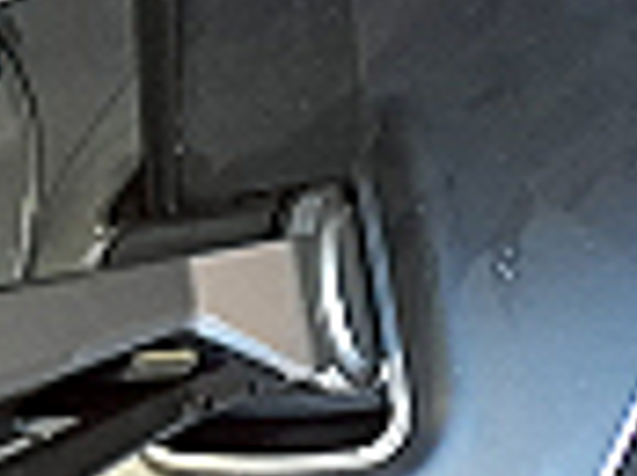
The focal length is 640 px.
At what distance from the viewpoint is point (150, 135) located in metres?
0.519

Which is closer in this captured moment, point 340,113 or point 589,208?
point 589,208

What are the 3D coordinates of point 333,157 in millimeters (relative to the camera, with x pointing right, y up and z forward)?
(11, 60, 470)

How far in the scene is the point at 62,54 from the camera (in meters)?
0.554

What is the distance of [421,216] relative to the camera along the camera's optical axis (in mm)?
417

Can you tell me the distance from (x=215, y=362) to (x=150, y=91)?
29.7cm

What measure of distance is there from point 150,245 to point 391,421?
18.4cm

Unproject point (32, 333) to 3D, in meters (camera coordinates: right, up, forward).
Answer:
(-0.089, -0.030, 0.206)

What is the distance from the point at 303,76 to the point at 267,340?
24.6 centimetres

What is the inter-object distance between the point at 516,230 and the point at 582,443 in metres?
0.130

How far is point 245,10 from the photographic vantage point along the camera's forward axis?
0.522 meters

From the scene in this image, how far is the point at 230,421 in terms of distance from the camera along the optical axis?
0.508 m

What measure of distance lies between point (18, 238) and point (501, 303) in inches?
16.26

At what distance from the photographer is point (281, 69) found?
1.635ft

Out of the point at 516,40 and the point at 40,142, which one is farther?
the point at 40,142

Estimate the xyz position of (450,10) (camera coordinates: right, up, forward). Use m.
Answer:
(0.087, 0.150, 0.413)

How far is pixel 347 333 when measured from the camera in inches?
14.03

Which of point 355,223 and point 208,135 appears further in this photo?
point 208,135

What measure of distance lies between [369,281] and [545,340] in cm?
11.1

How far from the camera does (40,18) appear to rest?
56.6 centimetres

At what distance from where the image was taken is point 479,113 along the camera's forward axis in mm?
404
